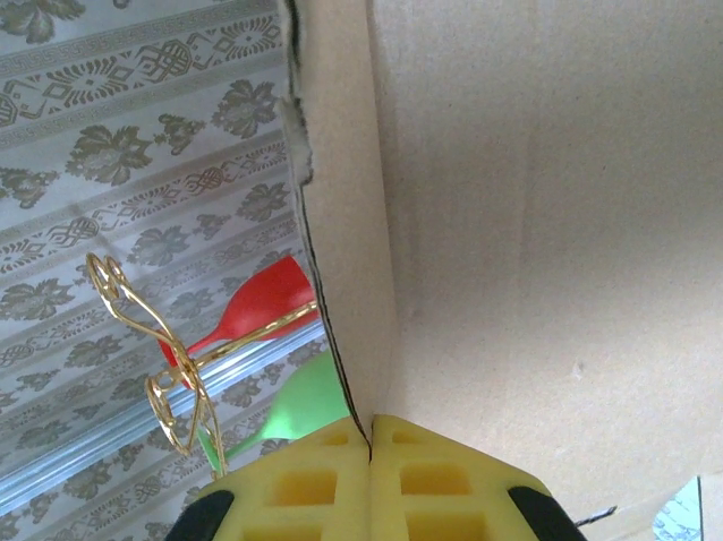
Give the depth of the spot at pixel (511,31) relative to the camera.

about 0.100 meters

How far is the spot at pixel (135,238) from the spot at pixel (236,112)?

about 0.180 meters

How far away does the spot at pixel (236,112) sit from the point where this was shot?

about 0.440 meters

